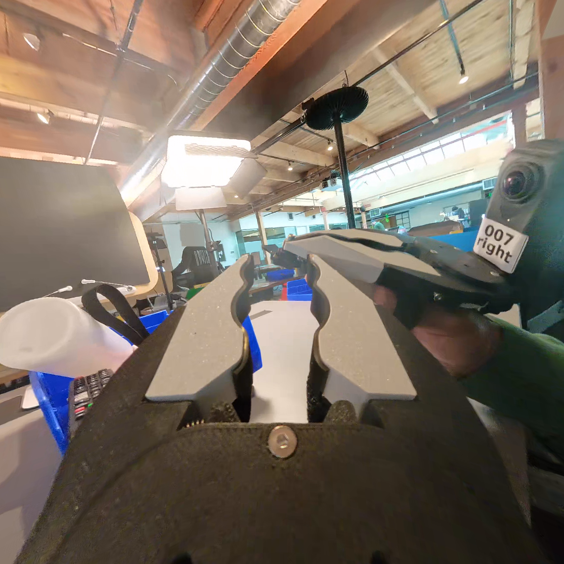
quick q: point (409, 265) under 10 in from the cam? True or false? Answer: True
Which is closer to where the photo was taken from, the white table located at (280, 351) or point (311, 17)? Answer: The white table located at (280, 351)
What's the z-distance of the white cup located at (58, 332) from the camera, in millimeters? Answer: About 238 mm
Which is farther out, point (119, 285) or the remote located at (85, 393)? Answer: Point (119, 285)
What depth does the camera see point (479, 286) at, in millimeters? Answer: About 154 mm
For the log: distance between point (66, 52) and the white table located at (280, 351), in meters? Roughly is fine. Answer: About 3.85 m
